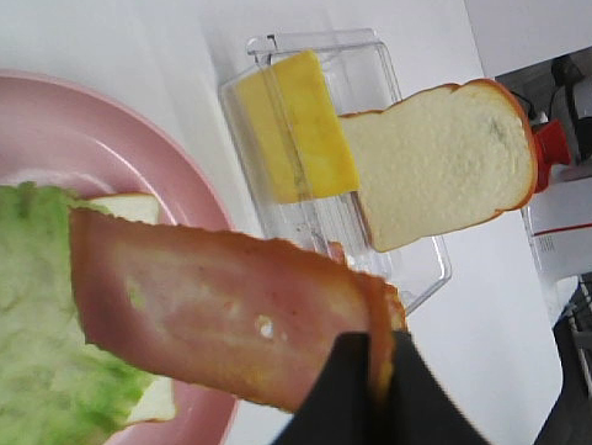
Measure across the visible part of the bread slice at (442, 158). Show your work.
Actual span ~ 9.8 cm
Endpoints: (423, 92), (462, 227)
Span in the image = sqrt((462 - 423)**2 + (227 - 92)**2) = 141 px
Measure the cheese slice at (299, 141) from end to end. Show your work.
Actual span ~ 7.8 cm
Endpoints: (273, 66), (319, 197)
Span in the image = sqrt((319 - 273)**2 + (197 - 66)**2) = 139 px
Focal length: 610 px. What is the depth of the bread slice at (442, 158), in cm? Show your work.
Depth = focal length * actual span / span in the image = 610 * 9.8 / 141 = 42.4 cm
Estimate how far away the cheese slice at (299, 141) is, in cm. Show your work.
Depth = focal length * actual span / span in the image = 610 * 7.8 / 139 = 34.2 cm
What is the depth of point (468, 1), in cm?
69.3
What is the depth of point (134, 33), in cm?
33.6
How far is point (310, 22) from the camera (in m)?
0.461
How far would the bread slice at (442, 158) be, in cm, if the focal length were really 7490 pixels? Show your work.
Depth = focal length * actual span / span in the image = 7490 * 9.8 / 141 = 520.6 cm
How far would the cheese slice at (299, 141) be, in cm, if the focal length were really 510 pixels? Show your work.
Depth = focal length * actual span / span in the image = 510 * 7.8 / 139 = 28.6 cm
